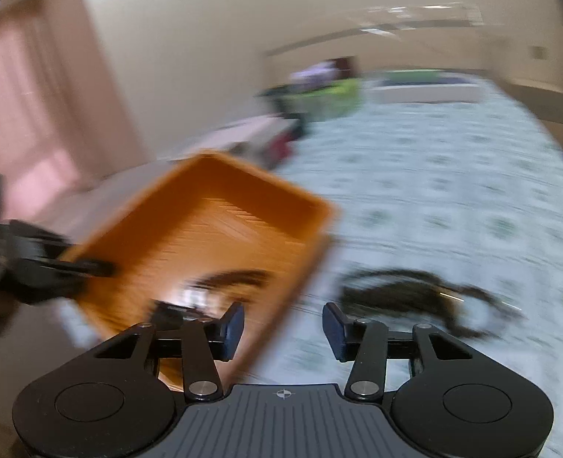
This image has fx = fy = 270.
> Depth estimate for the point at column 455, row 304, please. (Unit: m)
Looks like 0.21 meters.
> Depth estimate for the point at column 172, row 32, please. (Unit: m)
Looks like 1.21 meters.
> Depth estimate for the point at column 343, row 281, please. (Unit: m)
Looks like 0.29 meters.
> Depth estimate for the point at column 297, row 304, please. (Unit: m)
Looks like 0.28 meters.
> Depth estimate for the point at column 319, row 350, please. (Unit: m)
Looks like 0.23 meters.
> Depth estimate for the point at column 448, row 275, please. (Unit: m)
Looks like 0.24 meters.
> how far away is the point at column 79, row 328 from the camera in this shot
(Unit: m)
That's 0.33 meters.
